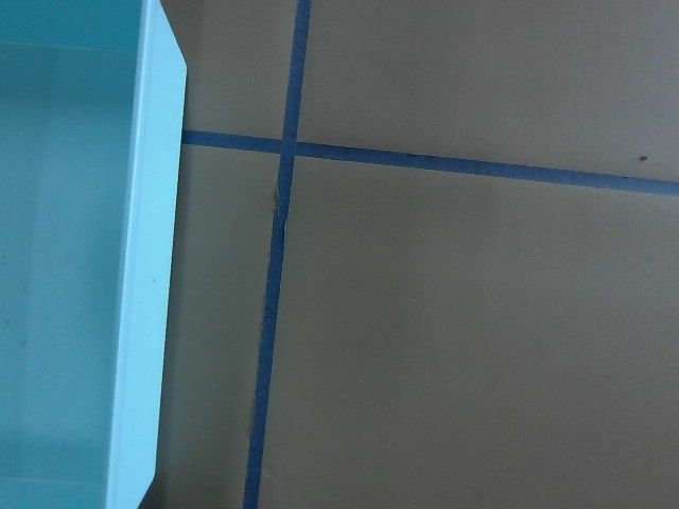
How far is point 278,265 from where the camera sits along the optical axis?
1.154 feet

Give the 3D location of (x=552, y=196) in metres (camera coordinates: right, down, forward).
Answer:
(0.155, -0.041, 0.361)

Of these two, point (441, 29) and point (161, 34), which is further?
point (441, 29)

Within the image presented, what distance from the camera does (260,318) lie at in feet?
1.149

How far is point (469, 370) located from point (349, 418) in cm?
9.3

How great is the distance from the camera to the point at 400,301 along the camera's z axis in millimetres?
355

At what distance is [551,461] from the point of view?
35.6 centimetres

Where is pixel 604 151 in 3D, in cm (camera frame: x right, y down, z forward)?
(19.5, -7.6, 36.3)

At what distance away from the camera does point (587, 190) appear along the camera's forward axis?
0.362 m

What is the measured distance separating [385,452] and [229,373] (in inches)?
4.91

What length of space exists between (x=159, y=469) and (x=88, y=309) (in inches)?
4.84

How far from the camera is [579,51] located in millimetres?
364

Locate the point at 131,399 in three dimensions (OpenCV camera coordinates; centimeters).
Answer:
(-10.2, 7.1, 23.8)

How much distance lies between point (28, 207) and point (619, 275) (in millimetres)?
427

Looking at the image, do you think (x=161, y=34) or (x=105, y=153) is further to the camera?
(x=105, y=153)

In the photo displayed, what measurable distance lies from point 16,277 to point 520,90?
0.384m

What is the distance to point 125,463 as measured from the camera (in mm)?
235

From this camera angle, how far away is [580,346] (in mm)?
359

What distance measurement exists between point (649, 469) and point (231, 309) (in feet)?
1.074

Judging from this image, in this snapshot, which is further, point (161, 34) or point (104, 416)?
point (104, 416)

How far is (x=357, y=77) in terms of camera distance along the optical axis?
35.7 centimetres
